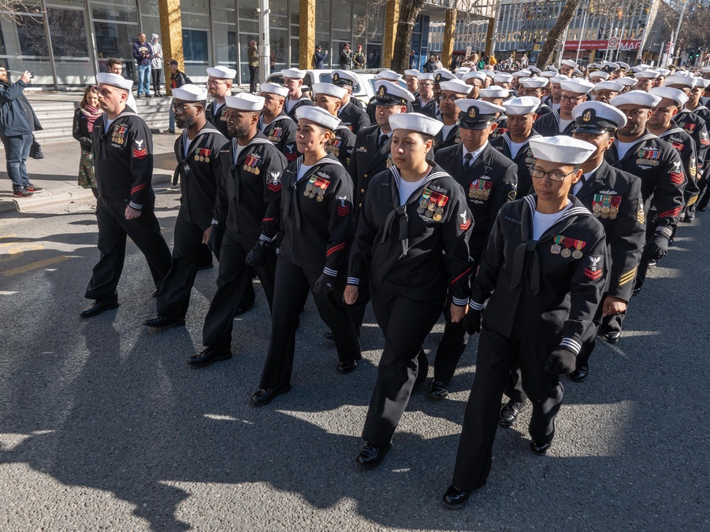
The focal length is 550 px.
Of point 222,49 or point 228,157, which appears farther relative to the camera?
point 222,49

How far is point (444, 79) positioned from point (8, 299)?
27.1 ft

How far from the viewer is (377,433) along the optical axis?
3.35 metres

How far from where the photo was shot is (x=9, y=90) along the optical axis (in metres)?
8.26

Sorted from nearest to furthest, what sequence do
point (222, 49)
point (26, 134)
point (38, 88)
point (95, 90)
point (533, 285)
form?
point (533, 285)
point (95, 90)
point (26, 134)
point (38, 88)
point (222, 49)

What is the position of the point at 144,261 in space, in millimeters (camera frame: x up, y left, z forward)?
(52, 2526, 6564)

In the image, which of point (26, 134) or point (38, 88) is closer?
point (26, 134)

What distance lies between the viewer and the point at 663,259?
726 cm

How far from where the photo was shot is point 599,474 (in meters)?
3.35

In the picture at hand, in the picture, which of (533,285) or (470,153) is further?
(470,153)

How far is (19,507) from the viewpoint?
298cm

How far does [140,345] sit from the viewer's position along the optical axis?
15.4 ft

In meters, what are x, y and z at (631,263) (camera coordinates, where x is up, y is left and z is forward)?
(0.02, -1.88, 3.71)

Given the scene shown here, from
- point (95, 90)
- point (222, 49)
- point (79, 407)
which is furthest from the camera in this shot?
point (222, 49)

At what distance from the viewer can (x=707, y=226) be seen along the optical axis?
8847 mm

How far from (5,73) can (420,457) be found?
28.6 ft

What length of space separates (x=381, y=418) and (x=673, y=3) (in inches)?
1225

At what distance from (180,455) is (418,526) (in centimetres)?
153

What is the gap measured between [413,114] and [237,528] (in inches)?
101

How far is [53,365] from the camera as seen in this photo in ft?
14.2

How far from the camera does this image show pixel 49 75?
58.6ft

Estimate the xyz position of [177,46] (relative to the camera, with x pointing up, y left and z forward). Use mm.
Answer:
(7618, 6130, 18904)

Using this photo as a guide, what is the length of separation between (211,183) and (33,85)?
651 inches
